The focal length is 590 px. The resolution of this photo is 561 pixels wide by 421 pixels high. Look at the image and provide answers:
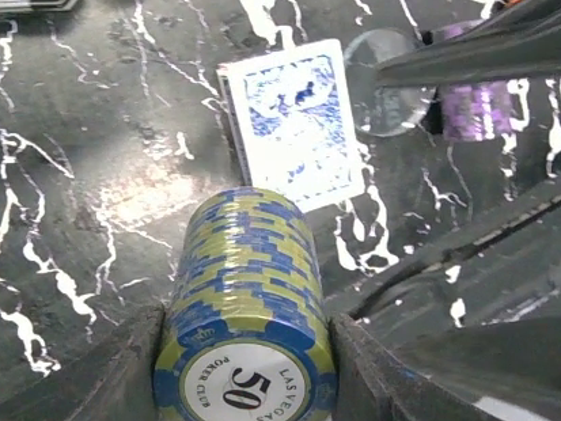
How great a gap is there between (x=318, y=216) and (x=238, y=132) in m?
0.08

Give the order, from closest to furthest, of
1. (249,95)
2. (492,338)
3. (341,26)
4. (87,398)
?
(87,398), (492,338), (249,95), (341,26)

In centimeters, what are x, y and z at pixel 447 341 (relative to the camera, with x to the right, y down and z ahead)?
(5.5, 4.3, 19.2)

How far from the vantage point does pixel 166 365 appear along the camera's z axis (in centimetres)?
11.9

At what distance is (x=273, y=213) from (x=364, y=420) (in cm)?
7.4

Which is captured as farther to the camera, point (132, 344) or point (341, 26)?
point (341, 26)

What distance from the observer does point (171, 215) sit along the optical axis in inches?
13.28

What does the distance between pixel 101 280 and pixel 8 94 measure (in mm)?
110

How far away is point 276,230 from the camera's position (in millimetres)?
152

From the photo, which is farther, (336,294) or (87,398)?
(336,294)

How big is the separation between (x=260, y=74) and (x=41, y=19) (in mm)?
113

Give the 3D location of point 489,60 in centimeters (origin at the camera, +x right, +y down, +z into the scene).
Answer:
(4.9, -3.5, 14.4)

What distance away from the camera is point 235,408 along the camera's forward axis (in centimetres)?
12.4

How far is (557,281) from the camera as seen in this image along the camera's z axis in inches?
18.15

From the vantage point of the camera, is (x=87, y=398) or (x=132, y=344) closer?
(x=87, y=398)

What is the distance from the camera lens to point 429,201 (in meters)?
0.40

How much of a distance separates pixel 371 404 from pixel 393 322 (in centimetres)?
33.3

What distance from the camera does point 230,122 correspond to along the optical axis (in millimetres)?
337

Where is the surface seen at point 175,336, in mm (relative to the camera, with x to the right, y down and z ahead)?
(-21, 26, 118)

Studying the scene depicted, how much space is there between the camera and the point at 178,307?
0.13 metres

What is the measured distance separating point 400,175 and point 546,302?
6.96 inches

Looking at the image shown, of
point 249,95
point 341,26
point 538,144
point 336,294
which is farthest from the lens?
point 538,144

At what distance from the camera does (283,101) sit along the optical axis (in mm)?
327
